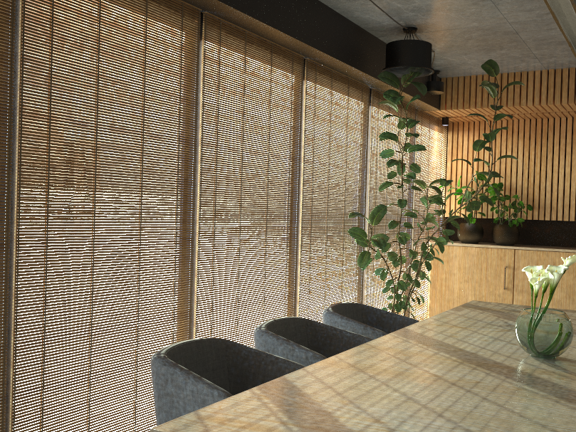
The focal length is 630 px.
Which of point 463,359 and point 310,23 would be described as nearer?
point 463,359

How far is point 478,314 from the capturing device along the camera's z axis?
15.2 feet

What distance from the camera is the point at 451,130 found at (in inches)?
372

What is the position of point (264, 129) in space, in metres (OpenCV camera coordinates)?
(-0.19, -0.72, 5.28)

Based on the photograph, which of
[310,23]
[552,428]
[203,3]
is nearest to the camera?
[552,428]

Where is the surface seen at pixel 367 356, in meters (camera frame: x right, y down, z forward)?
(0.41, 0.72, 3.20)

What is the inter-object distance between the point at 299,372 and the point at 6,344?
5.17 feet

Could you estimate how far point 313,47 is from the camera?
17.9 ft

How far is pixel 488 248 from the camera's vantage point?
28.0 feet

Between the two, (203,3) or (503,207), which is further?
(503,207)

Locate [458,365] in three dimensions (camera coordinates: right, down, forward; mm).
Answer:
(834, 730, 3046)

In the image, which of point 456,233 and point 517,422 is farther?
point 456,233

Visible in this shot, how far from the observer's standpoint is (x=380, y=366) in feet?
9.79

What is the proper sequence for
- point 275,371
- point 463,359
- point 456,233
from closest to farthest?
point 463,359 < point 275,371 < point 456,233

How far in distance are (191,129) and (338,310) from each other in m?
1.75

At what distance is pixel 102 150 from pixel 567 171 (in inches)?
271

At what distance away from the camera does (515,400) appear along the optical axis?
249cm

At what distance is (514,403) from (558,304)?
6211 millimetres

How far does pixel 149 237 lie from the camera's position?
4.17 m

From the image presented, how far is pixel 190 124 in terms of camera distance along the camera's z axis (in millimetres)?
4480

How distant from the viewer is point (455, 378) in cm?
280

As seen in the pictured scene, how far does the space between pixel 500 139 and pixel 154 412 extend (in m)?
6.71

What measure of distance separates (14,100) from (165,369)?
160 cm
